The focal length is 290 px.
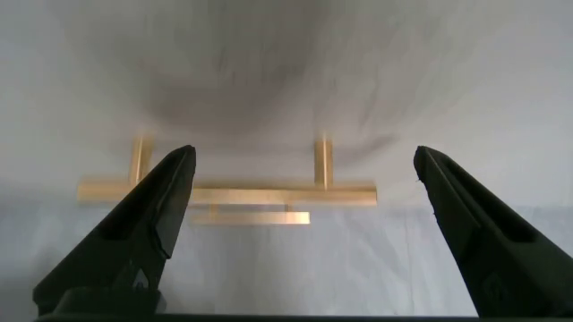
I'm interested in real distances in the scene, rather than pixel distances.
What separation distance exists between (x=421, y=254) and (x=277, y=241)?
0.262 metres

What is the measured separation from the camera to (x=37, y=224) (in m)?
0.499

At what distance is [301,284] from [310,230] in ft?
0.314

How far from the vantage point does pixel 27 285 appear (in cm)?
49.1

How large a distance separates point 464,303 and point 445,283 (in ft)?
0.162

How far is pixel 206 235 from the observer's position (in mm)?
511

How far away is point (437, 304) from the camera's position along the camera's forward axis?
520mm

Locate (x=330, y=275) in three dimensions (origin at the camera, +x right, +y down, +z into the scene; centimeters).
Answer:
(8.0, 20.6, 51.6)

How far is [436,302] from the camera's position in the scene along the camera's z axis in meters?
0.520

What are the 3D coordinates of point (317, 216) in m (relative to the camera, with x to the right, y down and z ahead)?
(0.058, 0.102, 0.531)

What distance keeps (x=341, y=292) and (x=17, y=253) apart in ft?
1.840

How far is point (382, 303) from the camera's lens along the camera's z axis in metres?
0.517

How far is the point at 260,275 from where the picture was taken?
1.671 feet

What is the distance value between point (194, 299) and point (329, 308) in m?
0.234

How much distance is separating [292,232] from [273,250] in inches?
1.83

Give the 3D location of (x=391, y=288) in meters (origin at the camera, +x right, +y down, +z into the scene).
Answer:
(0.189, 0.230, 0.518)

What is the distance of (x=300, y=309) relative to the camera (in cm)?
50.4

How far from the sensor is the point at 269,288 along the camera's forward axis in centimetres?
50.7
